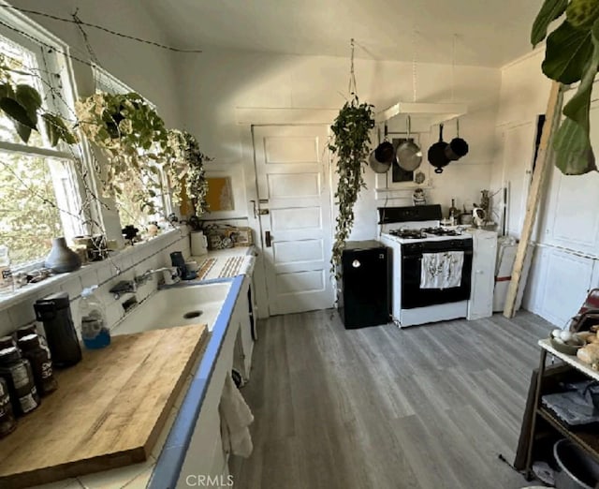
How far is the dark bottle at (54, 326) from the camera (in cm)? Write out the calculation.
Edge pixels: (49, 296), (67, 368)
Physical span ≈ 23.3 cm
Span in the image = √((67 - 49)² + (368 - 296)²) = 74 px
Focal length ≈ 290 px
Depth = focal length × physical span / span in the image = 290 × 23.3 / 74 = 91.3 cm
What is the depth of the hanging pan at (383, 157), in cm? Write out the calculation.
Edge pixels: (384, 140), (384, 173)
Physical span ≈ 35.3 cm
Span in the image = 173 - 140 = 33 px
Depth = focal length × physical span / span in the image = 290 × 35.3 / 33 = 310.2 cm
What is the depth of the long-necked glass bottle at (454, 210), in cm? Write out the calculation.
Edge pixels: (453, 198), (453, 225)
Physical span ≈ 31.7 cm
Span in the image = 225 - 198 = 27 px
Depth = focal length × physical span / span in the image = 290 × 31.7 / 27 = 340.5 cm
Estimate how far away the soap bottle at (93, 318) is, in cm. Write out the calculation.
Edge pixels: (86, 288), (99, 348)
Physical span ≈ 22.3 cm
Span in the image = √((99 - 86)² + (348 - 288)²) = 61 px
Depth = focal length × physical span / span in the image = 290 × 22.3 / 61 = 106.0 cm
